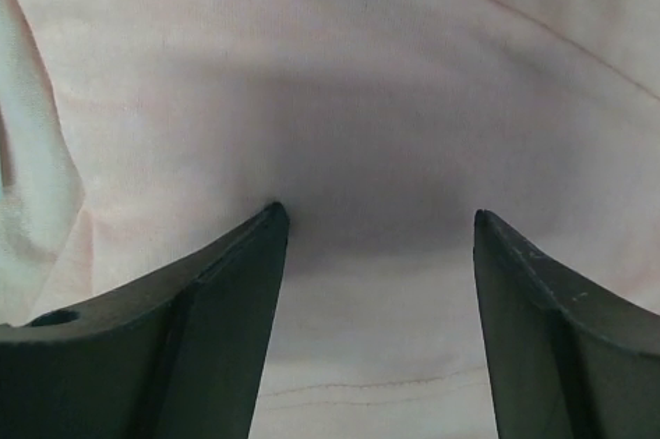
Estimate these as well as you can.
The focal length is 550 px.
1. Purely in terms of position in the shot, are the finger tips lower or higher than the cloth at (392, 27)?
Lower.
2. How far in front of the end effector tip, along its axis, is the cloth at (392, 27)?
About 2.6 cm.
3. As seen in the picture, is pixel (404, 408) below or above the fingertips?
Below.
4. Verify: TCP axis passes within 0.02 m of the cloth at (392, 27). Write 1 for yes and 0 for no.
0
